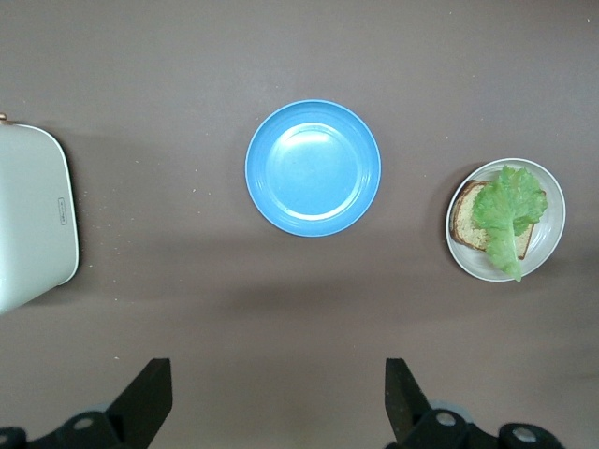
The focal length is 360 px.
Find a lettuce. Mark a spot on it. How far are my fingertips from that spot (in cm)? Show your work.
Where the fingertips would meet: pixel (280, 365), depth ≈ 16.4 cm
Lettuce: pixel (510, 204), depth ≈ 54.3 cm
Ahead = object depth - fingertip depth = 54.3 - 16.4 = 37.9 cm
Right of the fingertips ≈ 32.3 cm
Down from the fingertips ≈ -9.9 cm
Total distance = √(ahead² + right² + down²) = √(37.9² + 32.3² + (-9.9)²) = 50.8 cm
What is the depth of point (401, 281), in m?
0.60
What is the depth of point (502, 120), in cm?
56.6
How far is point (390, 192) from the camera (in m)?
0.57
